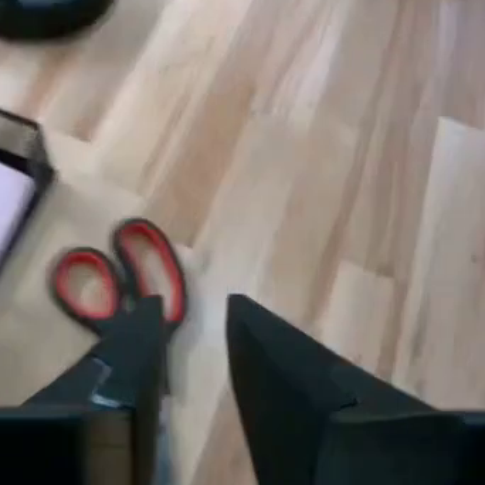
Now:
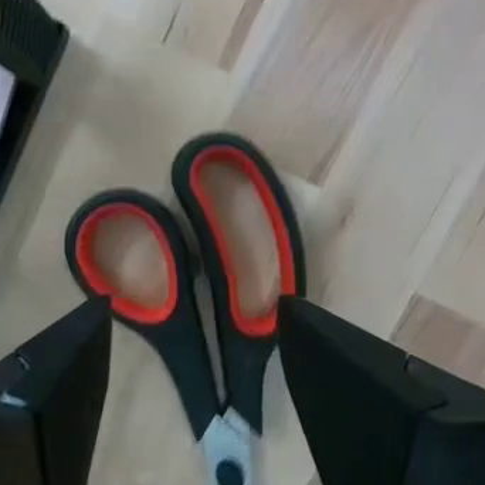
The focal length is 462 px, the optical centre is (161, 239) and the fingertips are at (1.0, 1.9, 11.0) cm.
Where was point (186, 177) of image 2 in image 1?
[120, 240]
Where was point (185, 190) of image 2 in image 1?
[119, 246]
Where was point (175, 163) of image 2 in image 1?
[114, 232]
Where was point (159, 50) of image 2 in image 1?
[105, 186]
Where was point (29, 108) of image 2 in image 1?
[35, 205]
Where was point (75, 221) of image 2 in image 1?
[57, 261]
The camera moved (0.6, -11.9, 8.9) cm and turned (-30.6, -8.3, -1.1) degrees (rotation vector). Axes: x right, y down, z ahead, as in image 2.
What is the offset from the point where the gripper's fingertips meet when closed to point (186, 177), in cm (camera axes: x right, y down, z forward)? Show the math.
Match in image 1: (120, 240)
Lens distortion: small
Without the rotation = (120, 240) rotated by (30.6, 8.3, 1.1) degrees = (190, -33)
Disparity in y = -33 - 177 = -210 px
Pixels from centre = -33 - 239 = -272 px
Depth = (focal length · move down - pixels from centre · move ahead) / disparity = (462 · (-11.9) - (-272) · 8.9) / (-210) = (-5497.8 - (-2420.8)) / (-210) = -3077 / (-210) = 14.7 cm
Right of the camera = (x - centre x) · depth / focal length = (186 - 161) · 14.7 / 462 = 0.8 cm
Down from the camera = (y - centre y) · depth / focal length = (177 - 239) · 14.7 / 462 = -2.0 cm
Offset = (right, down, depth) - fingertips = (0.8, -2.0, 14.7) - (1.0, 1.9, 11.0) = (-0.2, -3.9, 3.7) cm
Between the fingers? no
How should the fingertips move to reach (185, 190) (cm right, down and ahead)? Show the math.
Match in image 1: (119, 246)
Lens distortion: small
Without the rotation = (119, 246) rotated by (30.6, 8.3, 1.1) degrees = (189, -25)
Disparity in y = -25 - 190 = -215 px
Pixels from centre = -25 - 239 = -264 px
Depth = (focal length · move down - pixels from centre · move ahead) / disparity = (462 · (-11.9) - (-264) · 8.9) / (-215) = (-5497.8 - (-2349.6)) / (-215) = -3148.2 / (-215) = 14.6 cm
Right of the camera = (x - centre x) · depth / focal length = (185 - 161) · 14.6 / 462 = 0.8 cm
Down from the camera = (y - centre y) · depth / focal length = (190 - 239) · 14.6 / 462 = -1.5 cm
Offset = (right, down, depth) - fingertips = (0.8, -1.5, 14.6) - (1.0, 1.9, 11.0) = (-0.2, -3.4, 3.6) cm
Between the fingers? no
